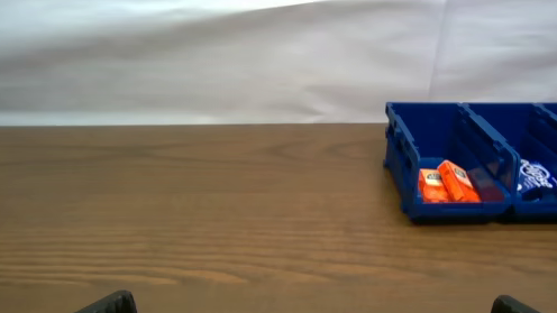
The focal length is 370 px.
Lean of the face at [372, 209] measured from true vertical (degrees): 90
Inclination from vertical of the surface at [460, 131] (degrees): 1
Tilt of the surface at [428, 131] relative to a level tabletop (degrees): 90
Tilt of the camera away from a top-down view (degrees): 62
